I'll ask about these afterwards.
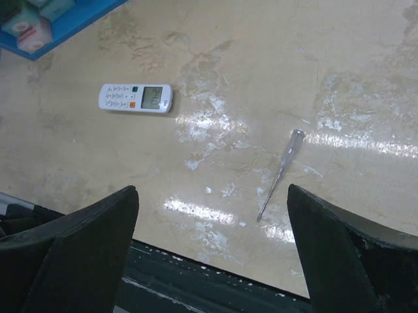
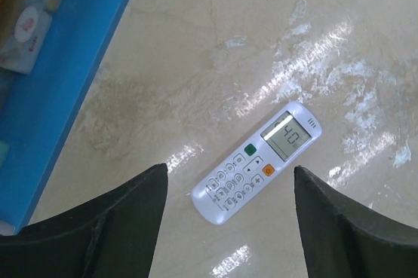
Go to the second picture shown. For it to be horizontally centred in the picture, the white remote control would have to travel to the left.
